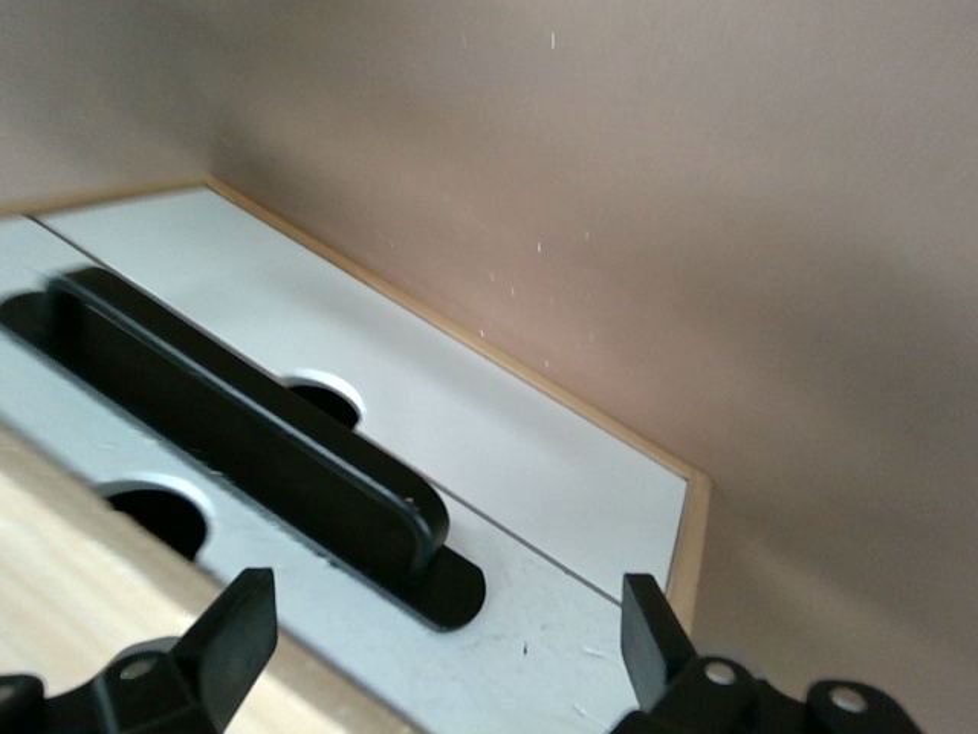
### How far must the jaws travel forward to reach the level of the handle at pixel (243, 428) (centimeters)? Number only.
4.5

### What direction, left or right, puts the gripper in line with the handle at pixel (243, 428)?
left

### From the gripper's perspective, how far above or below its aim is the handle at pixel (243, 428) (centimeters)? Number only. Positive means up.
3.4

